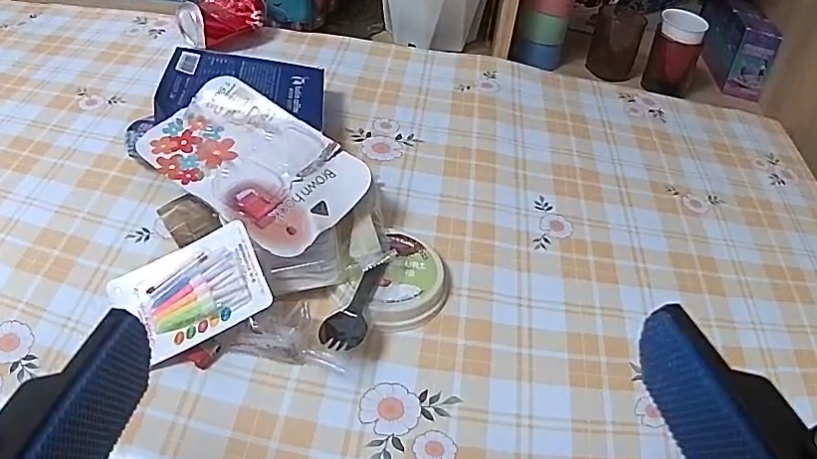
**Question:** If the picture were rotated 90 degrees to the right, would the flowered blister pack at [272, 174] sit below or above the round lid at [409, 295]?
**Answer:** above

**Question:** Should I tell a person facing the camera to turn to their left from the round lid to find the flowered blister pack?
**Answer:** no

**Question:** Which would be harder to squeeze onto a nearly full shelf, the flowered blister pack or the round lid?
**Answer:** the flowered blister pack

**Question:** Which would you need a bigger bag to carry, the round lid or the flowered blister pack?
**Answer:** the flowered blister pack

